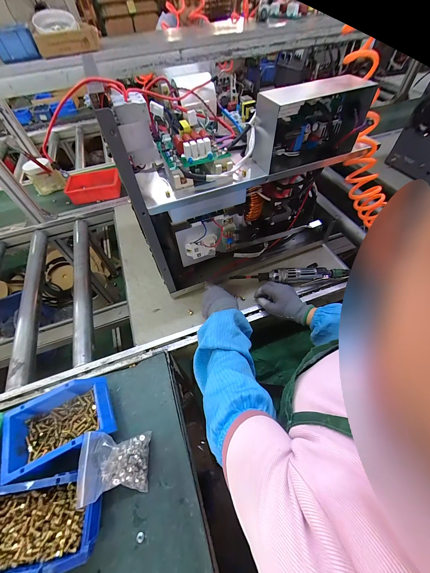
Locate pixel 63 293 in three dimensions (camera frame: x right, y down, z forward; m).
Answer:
(-1.001, 0.045, 1.464)

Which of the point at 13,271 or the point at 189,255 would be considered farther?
the point at 13,271

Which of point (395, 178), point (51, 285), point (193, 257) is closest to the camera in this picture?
point (193, 257)

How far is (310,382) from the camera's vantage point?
0.884 ft

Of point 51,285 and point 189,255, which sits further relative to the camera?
point 51,285

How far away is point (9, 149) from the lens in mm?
1235

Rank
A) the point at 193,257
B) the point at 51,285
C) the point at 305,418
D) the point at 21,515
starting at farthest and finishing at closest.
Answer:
the point at 51,285 > the point at 193,257 > the point at 21,515 > the point at 305,418

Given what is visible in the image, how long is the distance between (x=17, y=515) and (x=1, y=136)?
1.740 m

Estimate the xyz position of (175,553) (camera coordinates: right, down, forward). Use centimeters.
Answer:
(-5.8, 39.2, 32.5)

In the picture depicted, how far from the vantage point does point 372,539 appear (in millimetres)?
115

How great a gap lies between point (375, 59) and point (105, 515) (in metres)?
0.930

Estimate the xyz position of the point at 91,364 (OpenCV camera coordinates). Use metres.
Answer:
(-0.285, 0.181, 0.511)

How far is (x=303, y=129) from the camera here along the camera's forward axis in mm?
401

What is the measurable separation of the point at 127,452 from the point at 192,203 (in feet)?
1.450

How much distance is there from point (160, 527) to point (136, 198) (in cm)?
52.0

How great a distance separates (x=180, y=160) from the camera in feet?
1.332

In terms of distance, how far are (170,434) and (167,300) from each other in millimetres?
308

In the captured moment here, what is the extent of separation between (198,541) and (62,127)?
1.744m

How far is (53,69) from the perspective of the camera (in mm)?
555

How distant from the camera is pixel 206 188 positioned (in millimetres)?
408

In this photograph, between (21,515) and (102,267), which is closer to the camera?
(21,515)

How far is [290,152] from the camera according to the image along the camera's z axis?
43.3cm

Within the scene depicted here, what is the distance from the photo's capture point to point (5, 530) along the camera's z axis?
31.6 centimetres
